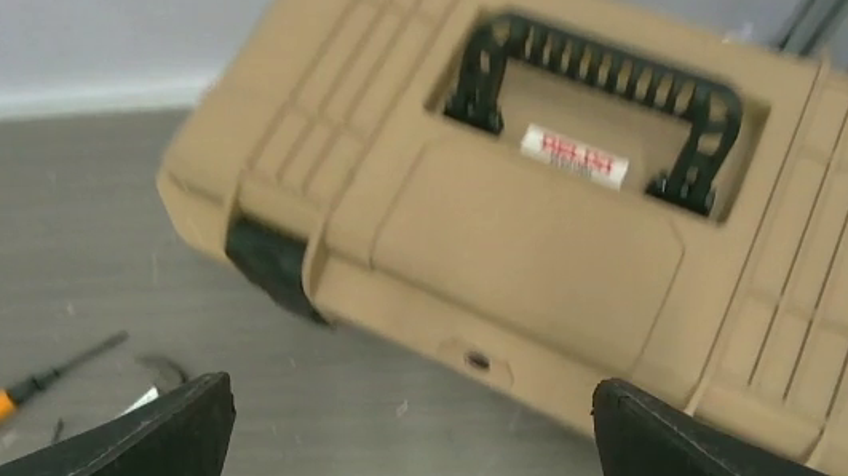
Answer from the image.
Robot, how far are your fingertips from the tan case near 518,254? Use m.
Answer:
Around 0.181 metres.
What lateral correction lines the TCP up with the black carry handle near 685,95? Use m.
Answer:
0.129 metres to the right.
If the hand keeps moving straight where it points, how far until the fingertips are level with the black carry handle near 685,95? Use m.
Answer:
Around 0.188 metres.
